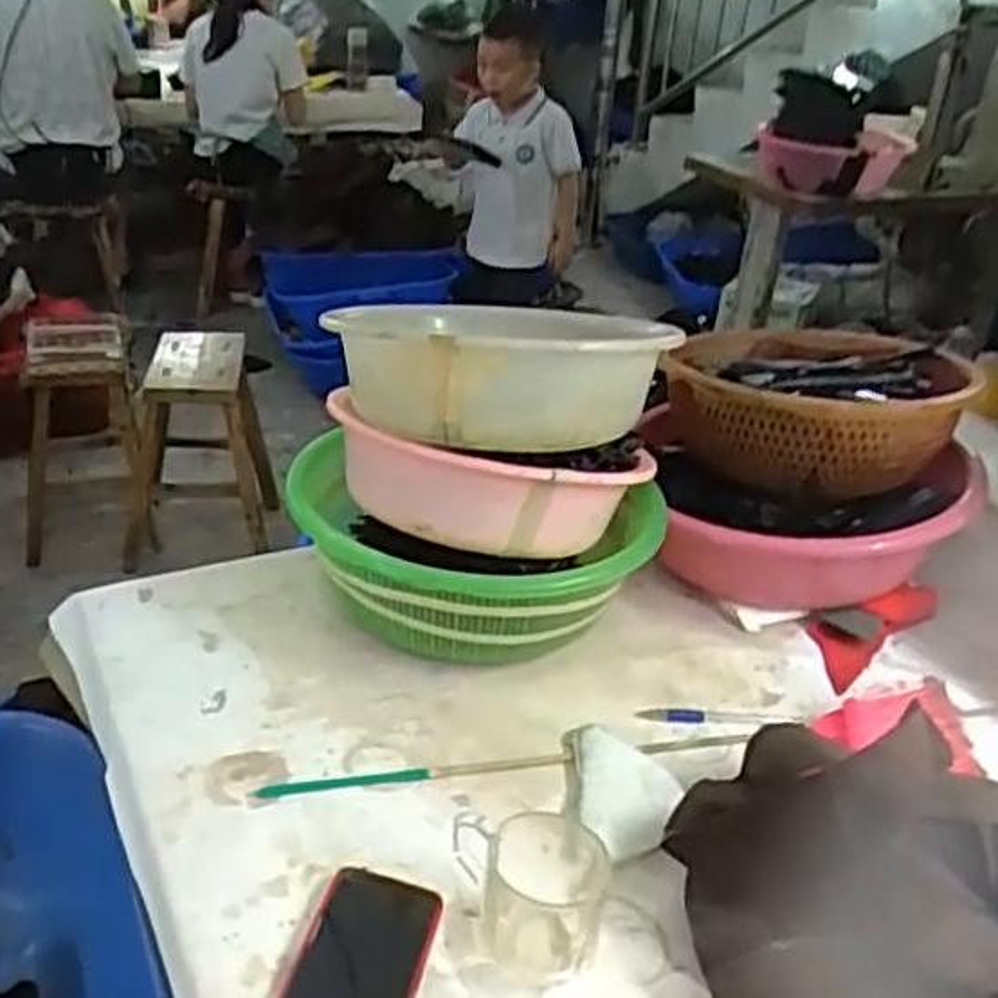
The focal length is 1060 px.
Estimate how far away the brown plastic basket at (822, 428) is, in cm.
103.8
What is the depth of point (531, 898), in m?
0.643
